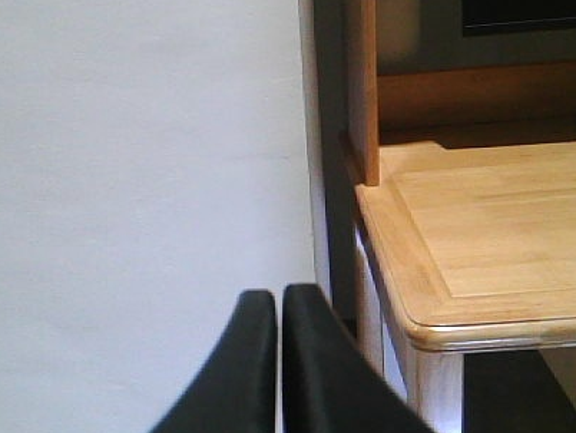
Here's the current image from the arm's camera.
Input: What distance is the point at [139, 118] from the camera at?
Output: 794 millimetres
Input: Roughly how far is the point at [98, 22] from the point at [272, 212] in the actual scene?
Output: 293 millimetres
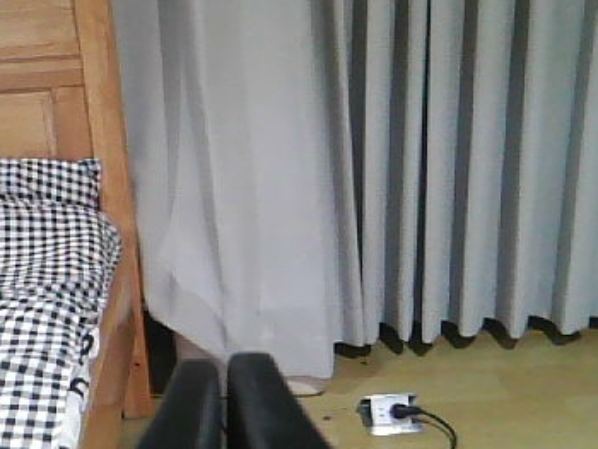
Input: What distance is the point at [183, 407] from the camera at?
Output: 100 millimetres
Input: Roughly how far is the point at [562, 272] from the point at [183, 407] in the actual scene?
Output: 2099 millimetres
